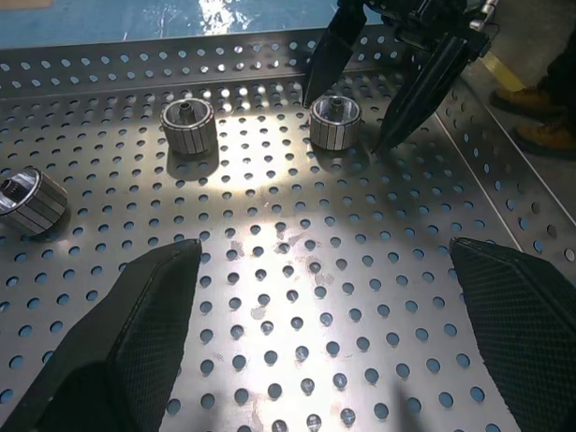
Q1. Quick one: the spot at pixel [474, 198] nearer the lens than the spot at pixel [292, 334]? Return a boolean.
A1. False

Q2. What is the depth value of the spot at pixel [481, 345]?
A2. Approx. 87 mm

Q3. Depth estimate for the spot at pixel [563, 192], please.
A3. Approx. 215 mm

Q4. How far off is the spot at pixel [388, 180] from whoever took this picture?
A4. Approx. 240 mm

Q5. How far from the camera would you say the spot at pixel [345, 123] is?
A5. Approx. 235 mm

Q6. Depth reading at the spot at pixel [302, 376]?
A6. Approx. 165 mm

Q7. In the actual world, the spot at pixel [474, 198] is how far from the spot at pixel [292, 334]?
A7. Approx. 143 mm

